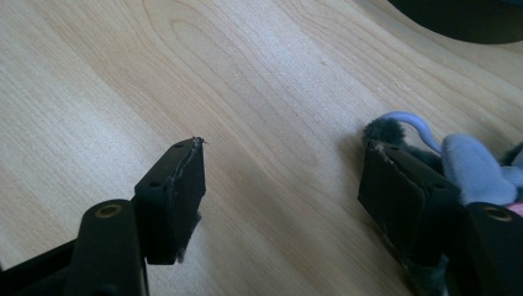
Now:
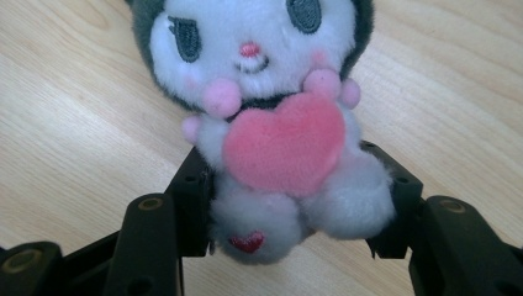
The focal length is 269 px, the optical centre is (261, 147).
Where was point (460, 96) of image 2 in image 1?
out of view
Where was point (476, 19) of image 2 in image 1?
out of view
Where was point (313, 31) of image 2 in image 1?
out of view
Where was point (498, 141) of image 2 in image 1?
out of view
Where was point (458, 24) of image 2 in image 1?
out of view
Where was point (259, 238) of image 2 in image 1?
moved
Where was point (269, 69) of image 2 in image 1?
out of view
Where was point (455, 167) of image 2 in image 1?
out of view
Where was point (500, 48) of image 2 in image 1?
out of view
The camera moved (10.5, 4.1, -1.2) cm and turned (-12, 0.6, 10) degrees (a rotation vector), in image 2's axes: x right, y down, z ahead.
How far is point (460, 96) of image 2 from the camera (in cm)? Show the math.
Same point in image 1: out of view, so can't triangulate
Estimated depth ≈ 15.5 cm
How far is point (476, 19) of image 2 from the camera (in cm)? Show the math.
Same point in image 1: out of view, so can't triangulate
Estimated depth ≈ 15.3 cm
